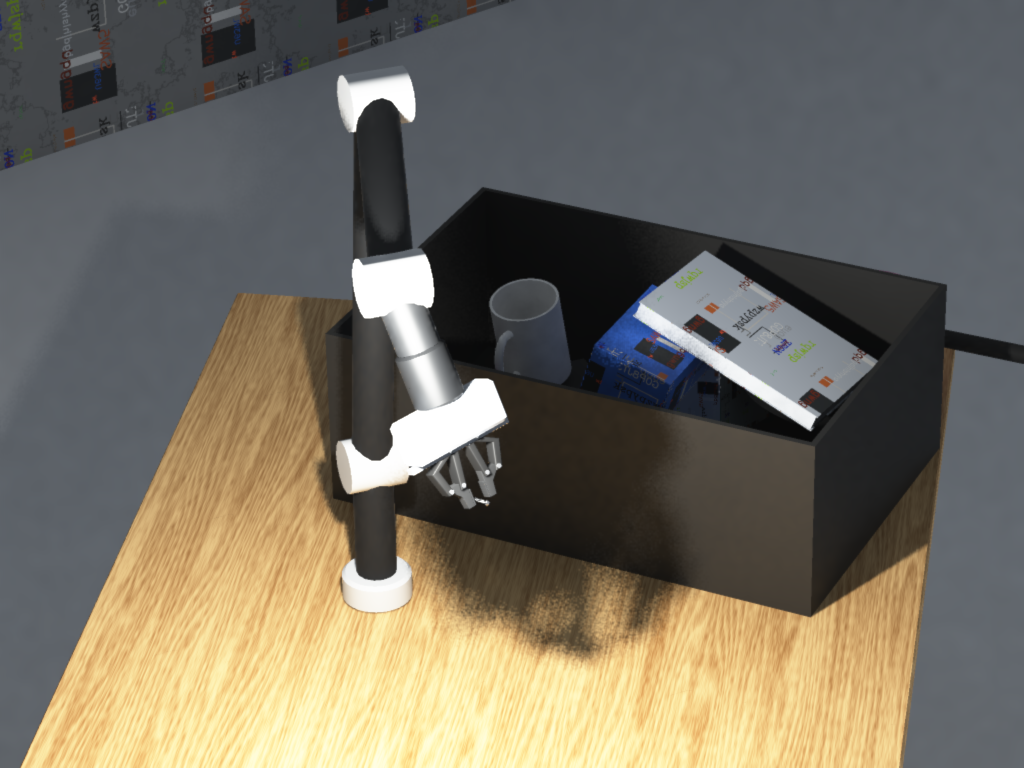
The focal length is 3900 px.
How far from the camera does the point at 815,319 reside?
15.104ft

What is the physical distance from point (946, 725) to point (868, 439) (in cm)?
137.3

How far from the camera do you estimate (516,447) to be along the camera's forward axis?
4384mm

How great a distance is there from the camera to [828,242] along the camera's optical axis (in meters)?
6.937

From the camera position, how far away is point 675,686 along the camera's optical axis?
4197 millimetres

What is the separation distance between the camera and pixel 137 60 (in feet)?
24.053

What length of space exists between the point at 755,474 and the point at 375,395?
16.75 inches

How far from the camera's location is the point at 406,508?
14.760 feet

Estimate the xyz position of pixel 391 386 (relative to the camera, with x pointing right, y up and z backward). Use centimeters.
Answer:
(-13.0, -0.3, -419.7)

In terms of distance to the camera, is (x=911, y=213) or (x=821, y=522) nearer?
(x=821, y=522)

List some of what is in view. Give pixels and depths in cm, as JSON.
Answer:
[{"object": "mug", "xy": [530, 331], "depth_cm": 451.7}]

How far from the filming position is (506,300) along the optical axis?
15.014 ft

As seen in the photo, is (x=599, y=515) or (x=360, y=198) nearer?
(x=360, y=198)

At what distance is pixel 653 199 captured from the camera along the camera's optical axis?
7.092 m

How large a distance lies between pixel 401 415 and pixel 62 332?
7.731 ft

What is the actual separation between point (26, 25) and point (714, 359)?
303.0 centimetres

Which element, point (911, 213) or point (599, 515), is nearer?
point (599, 515)

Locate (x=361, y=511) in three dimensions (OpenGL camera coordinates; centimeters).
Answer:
(-16.5, -14.0, -428.3)
